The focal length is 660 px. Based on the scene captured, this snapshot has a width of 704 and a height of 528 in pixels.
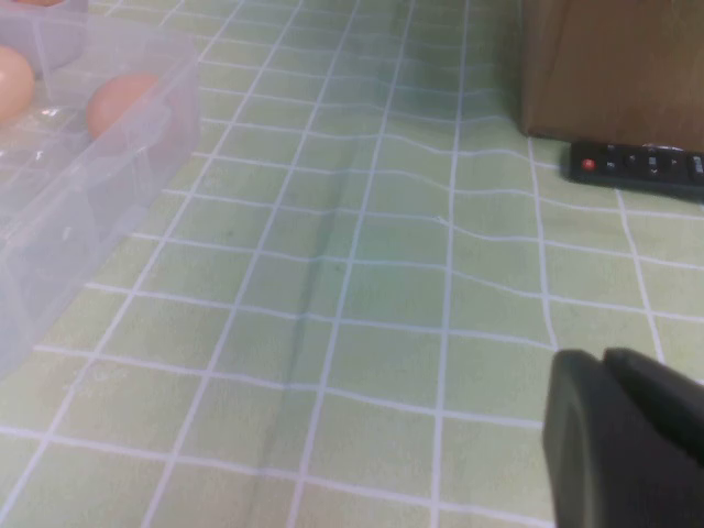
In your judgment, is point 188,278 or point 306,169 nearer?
point 188,278

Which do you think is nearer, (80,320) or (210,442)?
(210,442)

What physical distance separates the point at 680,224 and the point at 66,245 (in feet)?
1.00

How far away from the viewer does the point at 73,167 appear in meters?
0.27

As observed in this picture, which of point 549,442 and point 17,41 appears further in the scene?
point 17,41

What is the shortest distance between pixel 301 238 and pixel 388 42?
24.5 cm

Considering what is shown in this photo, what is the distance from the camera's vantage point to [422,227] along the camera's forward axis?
0.35 m

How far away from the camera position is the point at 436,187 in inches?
14.70

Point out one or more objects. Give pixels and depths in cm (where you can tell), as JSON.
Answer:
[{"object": "black remote", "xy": [638, 165], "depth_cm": 38.4}, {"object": "box", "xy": [66, 187], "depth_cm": 26.1}, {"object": "egg", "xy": [122, 101]}]

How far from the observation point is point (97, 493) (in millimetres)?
231

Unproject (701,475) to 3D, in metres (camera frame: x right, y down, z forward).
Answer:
(0.039, 0.022, 0.072)

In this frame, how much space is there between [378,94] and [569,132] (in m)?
0.13

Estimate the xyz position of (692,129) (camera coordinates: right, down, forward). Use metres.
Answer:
(0.203, -0.083, 0.390)

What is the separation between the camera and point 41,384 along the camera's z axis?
0.26 m

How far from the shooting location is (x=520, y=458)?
0.809 feet

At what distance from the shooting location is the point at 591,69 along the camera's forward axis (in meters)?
0.38

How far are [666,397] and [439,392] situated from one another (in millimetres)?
176

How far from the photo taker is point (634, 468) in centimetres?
7.4
